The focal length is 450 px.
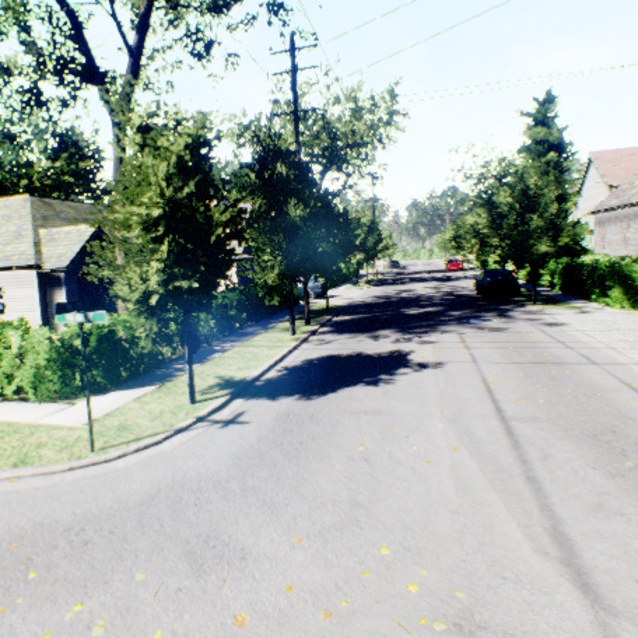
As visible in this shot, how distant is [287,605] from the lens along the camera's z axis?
4.08m

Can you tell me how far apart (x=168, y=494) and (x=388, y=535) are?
2874 millimetres

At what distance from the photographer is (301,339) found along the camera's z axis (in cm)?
1622

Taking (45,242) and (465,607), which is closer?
(465,607)

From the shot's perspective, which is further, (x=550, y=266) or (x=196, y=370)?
(x=550, y=266)

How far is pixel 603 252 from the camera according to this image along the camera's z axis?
31139 mm

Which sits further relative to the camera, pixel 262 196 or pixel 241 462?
pixel 262 196

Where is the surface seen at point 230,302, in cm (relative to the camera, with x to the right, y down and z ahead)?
(-371, -69, 1818)

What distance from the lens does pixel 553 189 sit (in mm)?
21372

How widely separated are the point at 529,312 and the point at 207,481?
708 inches

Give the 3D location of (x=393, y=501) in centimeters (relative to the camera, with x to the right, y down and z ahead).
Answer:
(88, 220, 571)

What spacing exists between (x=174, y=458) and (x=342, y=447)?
2.66m

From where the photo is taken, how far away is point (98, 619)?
3913mm

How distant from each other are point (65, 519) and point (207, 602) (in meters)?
2.48

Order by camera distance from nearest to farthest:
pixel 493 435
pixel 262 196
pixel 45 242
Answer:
pixel 493 435, pixel 262 196, pixel 45 242

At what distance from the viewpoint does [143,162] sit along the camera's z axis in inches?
289

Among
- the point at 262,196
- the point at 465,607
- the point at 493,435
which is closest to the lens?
the point at 465,607

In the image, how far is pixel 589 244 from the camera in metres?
58.0

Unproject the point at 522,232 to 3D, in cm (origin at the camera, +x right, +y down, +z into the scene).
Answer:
(976, -424, 2247)

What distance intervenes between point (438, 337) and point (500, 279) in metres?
11.6

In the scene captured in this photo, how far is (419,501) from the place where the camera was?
5.70 m

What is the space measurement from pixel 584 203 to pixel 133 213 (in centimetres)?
6043

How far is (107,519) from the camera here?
5.38 m
